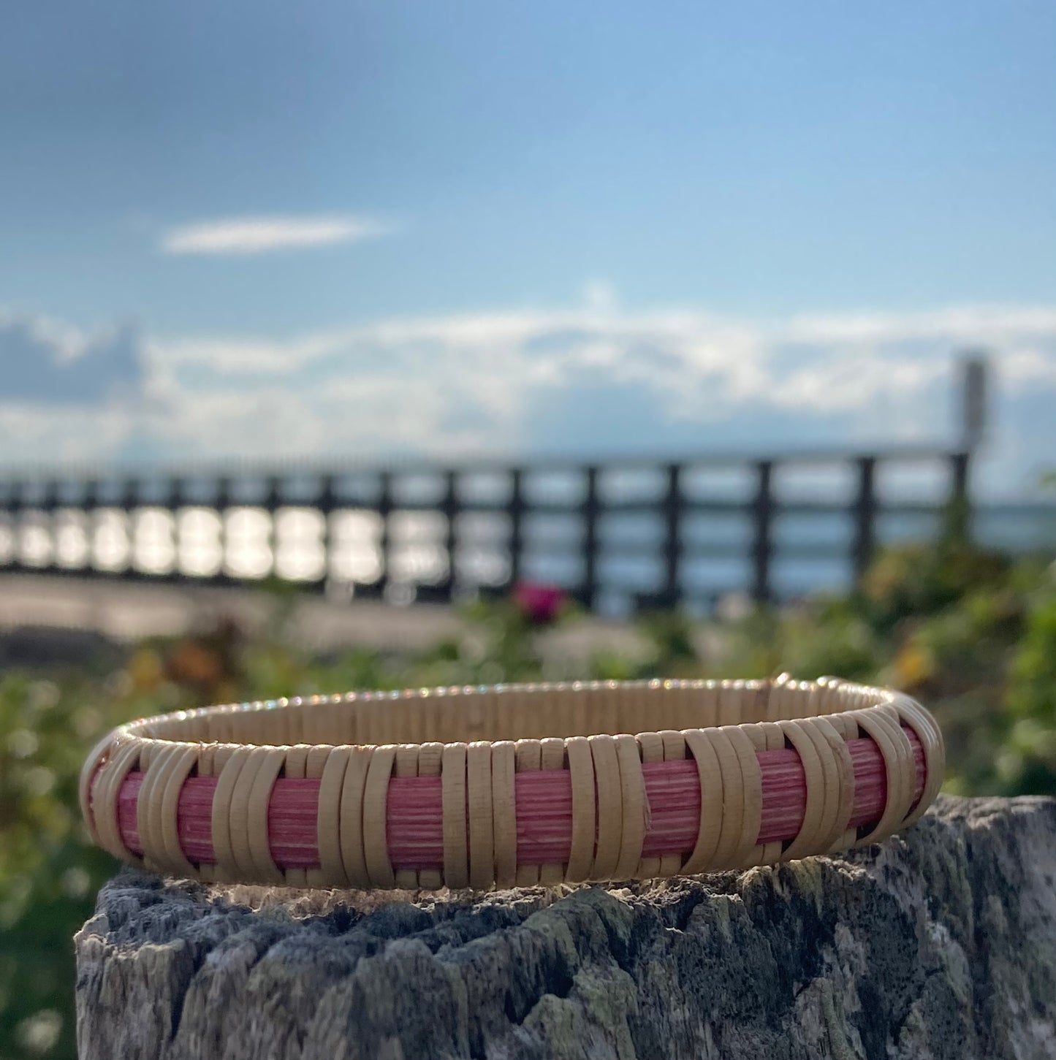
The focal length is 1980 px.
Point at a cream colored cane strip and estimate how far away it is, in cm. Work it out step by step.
Pixel: (529, 765)
Opposite edges: (527, 886), (530, 740)
Span in the image = √((530 - 527)² + (886 - 740)²) = 146 px
Physical span ≈ 1.2 cm
Distance = focal length · physical span / span in the image = 1980 · 1.2 / 146 = 16.3 cm
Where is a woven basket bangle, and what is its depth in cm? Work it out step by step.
Pixel: (513, 779)
Opposite edges: (80, 798), (940, 766)
Span in the image = √((940 - 80)² + (798 - 766)²) = 861 px
Physical span ≈ 7.0 cm
Distance = focal length · physical span / span in the image = 1980 · 7.0 / 861 = 16.1 cm
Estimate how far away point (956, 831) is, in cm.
19.0
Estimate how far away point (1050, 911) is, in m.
0.196
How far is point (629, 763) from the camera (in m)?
0.159
